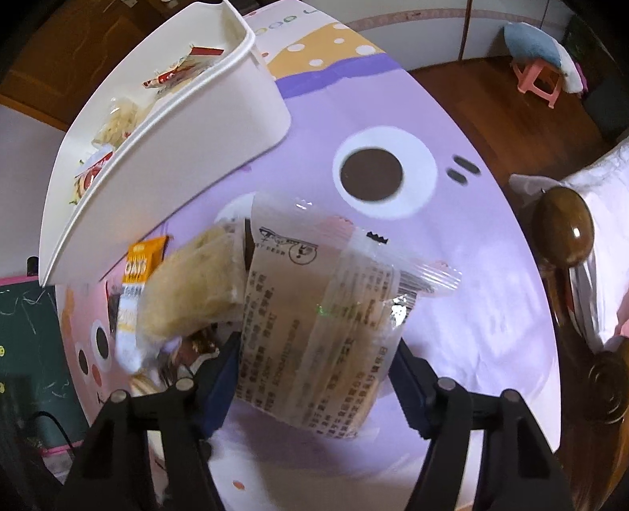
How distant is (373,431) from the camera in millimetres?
122

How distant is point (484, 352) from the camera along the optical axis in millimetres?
113

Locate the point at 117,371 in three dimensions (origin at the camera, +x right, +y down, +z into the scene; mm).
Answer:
(-229, 129, 189)

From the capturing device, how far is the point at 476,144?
2.440 feet

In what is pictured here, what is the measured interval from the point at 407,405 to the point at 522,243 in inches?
4.92

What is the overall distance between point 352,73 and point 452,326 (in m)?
0.202

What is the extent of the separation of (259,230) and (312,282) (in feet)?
0.114

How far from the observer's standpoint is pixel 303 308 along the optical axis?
9.5 cm

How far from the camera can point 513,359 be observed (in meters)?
0.106

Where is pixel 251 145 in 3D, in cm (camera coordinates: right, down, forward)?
(-4.2, -7.4, 14.8)

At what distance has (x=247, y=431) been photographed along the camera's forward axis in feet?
0.467

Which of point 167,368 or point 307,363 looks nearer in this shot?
point 307,363

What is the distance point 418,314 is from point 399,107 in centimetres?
14.3

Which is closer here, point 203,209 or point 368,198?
point 368,198

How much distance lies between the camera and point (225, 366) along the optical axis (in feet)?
0.278

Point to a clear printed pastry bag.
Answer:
(326, 323)

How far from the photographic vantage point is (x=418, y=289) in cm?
9.4
